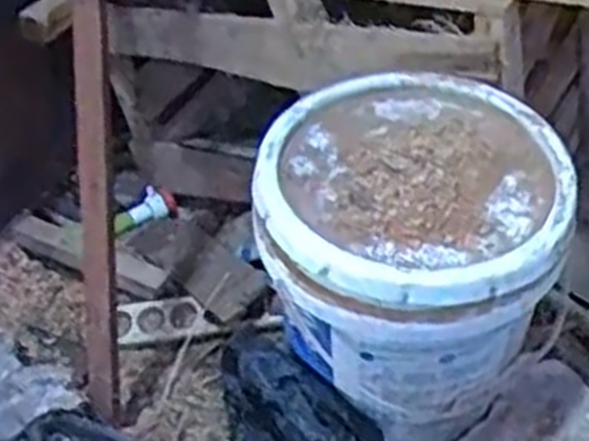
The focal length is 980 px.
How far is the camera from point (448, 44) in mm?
1043

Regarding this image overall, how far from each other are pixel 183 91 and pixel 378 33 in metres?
0.520

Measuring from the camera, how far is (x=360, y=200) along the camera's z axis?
36.51 inches

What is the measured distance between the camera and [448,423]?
1.040 m

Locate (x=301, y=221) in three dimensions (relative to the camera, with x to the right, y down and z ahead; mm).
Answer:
(6, 1, 922)

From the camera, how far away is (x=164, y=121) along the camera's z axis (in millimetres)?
1537

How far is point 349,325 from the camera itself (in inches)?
35.84

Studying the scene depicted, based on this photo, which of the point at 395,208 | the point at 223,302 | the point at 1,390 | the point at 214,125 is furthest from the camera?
the point at 214,125

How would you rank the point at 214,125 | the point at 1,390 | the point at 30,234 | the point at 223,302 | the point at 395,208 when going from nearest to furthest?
the point at 395,208 < the point at 1,390 < the point at 223,302 < the point at 30,234 < the point at 214,125

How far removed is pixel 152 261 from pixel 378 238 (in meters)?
0.563

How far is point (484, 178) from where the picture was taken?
94.8 centimetres

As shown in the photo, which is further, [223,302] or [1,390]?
[223,302]

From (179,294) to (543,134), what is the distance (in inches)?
22.74

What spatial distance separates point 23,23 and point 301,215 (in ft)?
1.733

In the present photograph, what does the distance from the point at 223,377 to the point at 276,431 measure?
0.392 feet

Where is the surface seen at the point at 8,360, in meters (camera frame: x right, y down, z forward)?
(-0.349, 0.171, 1.200)

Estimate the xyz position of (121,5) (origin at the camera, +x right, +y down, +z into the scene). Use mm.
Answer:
(-232, -289, 1329)

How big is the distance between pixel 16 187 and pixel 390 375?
2.180 feet

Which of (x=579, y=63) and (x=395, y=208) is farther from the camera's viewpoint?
(x=579, y=63)

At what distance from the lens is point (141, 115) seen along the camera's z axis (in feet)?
4.877

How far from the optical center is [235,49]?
4.296ft

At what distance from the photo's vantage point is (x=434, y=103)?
3.420 feet

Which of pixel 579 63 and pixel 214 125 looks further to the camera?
pixel 214 125
